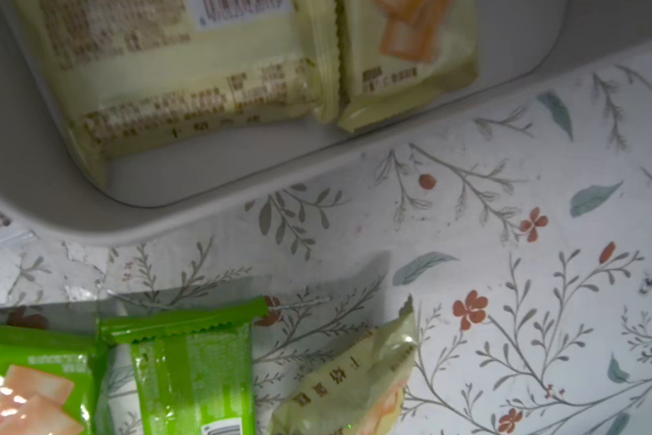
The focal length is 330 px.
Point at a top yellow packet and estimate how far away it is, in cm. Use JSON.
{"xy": [170, 58], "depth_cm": 8.4}
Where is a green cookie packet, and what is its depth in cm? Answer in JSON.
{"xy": [190, 349], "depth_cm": 11.3}
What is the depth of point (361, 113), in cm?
10.5
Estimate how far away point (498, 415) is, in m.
0.19
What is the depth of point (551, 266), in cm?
16.6
